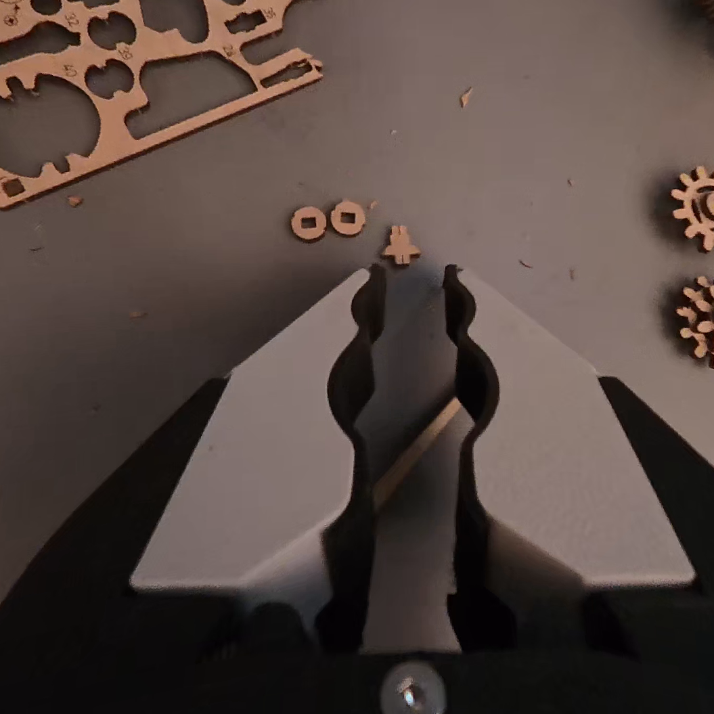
Give me the depth of the surface at 581,541.
A) 5.7 inches B) 12.3 inches C) 2.6 inches
C)
Distance from the surface at 558,211 to the surface at 376,591?
A) 2.3 inches B) 4.8 inches
B)
If I'm looking through this camera, how far away is the surface at 376,591?
A) 1.0 inches B) 1.8 inches C) 3.2 inches D) 5.6 inches
D)
farther from camera: the surface at 395,78 or the surface at 287,589?
A) the surface at 395,78 B) the surface at 287,589
A)
Please report the distance between the lens and the surface at 558,211.
A) 20.9 inches B) 37.8 inches C) 6.4 inches D) 11.6 inches
C)
Please report the distance between the lens and the surface at 419,438.
A) 1.6 inches B) 5.7 inches C) 2.5 inches D) 3.8 inches
B)
Q: distance between the surface at 612,581 and the surface at 395,78?
A) 6.2 inches B) 3.6 inches
A)
Looking at this photo, what's the depth of the surface at 612,581?
A) 23.2 inches B) 11.0 inches C) 2.5 inches D) 5.2 inches
C)
